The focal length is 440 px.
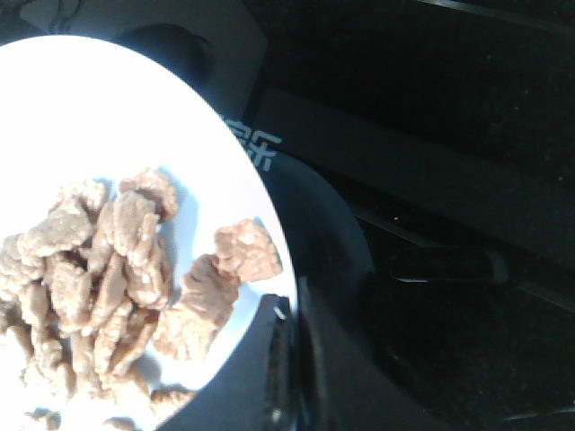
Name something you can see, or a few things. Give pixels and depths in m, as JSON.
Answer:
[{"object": "meat", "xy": [110, 270], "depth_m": 0.145}]

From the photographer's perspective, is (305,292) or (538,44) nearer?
(305,292)

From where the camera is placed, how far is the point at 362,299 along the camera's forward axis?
0.164m

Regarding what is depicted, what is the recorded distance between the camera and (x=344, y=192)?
17.2 cm

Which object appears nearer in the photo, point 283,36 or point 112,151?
point 112,151

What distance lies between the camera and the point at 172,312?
0.142m

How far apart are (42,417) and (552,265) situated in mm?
183

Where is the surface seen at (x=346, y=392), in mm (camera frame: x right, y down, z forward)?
(10, 30, 70)

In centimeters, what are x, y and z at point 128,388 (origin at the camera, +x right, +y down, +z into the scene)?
(-5.3, 6.2, 15.0)

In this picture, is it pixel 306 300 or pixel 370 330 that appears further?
pixel 370 330

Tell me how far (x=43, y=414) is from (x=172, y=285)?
0.222 feet

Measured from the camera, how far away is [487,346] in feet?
0.489

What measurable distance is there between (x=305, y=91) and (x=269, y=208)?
8.4 centimetres

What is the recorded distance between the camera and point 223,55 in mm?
200

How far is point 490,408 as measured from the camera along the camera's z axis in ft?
0.480

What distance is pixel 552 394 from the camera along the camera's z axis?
0.463ft

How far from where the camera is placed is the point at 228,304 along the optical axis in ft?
0.453

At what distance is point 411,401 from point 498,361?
97mm
